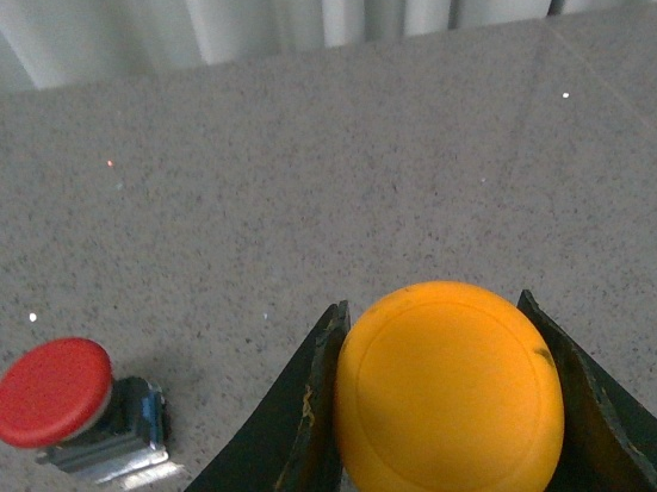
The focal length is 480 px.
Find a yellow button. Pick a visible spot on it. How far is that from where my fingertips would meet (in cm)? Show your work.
Where the fingertips would meet: at (422, 313), depth ≈ 10.2 cm
Yellow button: at (448, 402), depth ≈ 7.3 cm
Forward = object depth − fingertip depth = 7.3 − 10.2 = -2.9 cm
Right of the fingertips ≈ 0.2 cm
Down from the fingertips ≈ 0.8 cm
Total distance = √(forward² + right² + down²) = √((-2.9)² + 0.2² + 0.8²) = 3.0 cm
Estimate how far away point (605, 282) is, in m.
0.289
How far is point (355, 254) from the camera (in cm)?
29.6
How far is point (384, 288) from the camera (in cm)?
28.0
